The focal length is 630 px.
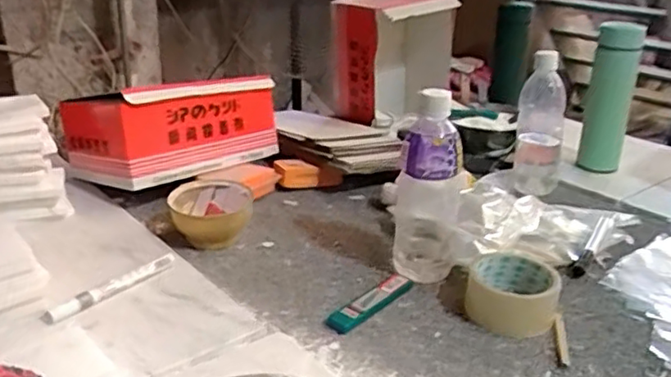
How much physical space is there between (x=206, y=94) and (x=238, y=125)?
81 millimetres

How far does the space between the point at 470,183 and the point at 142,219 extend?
42.9cm

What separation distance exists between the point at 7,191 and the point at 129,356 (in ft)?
1.039

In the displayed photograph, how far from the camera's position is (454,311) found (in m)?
0.638

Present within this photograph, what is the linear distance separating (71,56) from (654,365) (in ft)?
7.004

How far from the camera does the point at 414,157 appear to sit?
63.7 cm

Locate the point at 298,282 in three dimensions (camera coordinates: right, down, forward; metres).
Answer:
(-0.040, 0.101, 0.683)

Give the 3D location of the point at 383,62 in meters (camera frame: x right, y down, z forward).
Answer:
(0.104, -0.271, 1.360)

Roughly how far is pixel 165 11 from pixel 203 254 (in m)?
2.113

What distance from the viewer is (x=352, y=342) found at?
585mm

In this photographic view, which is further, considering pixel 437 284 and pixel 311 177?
pixel 311 177

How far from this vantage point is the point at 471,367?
55.9 cm

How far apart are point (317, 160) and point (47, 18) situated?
1614 millimetres

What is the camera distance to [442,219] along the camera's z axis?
0.718m

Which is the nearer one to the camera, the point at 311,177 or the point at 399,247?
the point at 399,247

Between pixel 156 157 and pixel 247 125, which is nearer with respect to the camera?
pixel 156 157

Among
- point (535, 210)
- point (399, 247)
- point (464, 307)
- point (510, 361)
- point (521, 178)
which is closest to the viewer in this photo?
point (510, 361)

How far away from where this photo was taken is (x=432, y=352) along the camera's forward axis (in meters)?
0.579

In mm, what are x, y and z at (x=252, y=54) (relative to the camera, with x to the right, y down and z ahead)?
(-352, -570, 2689)

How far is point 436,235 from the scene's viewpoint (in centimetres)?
68.8

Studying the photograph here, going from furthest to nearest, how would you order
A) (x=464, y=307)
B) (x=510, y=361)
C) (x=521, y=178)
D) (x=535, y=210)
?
(x=521, y=178) > (x=535, y=210) > (x=464, y=307) > (x=510, y=361)

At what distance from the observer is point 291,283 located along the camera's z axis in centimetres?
68.0

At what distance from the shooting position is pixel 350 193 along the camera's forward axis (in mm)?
882
